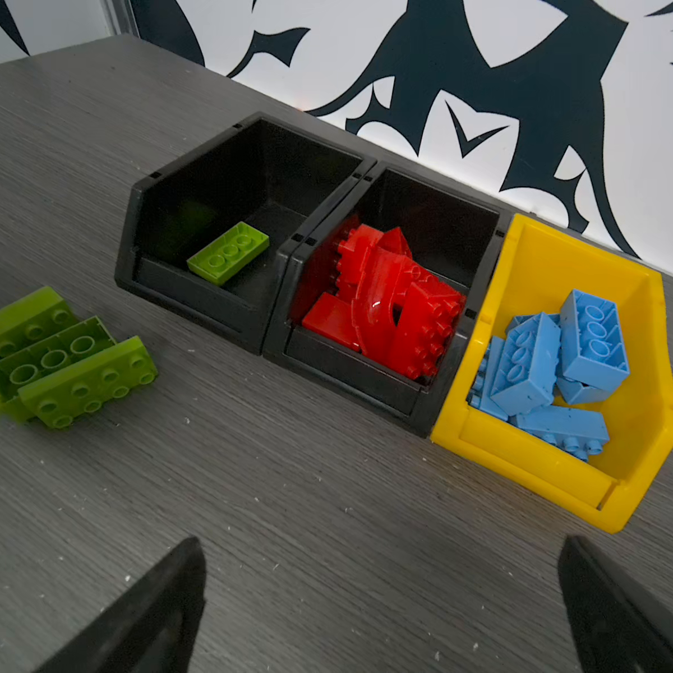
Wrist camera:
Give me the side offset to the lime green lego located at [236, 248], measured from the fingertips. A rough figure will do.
137 mm left
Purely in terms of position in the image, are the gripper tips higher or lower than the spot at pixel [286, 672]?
higher
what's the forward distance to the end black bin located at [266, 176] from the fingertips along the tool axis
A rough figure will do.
333 mm
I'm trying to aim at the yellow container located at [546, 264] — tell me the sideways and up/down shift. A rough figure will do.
121 mm right, then 2 mm up
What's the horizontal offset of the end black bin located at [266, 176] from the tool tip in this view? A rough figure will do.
128 mm left
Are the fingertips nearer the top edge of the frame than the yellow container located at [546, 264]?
no
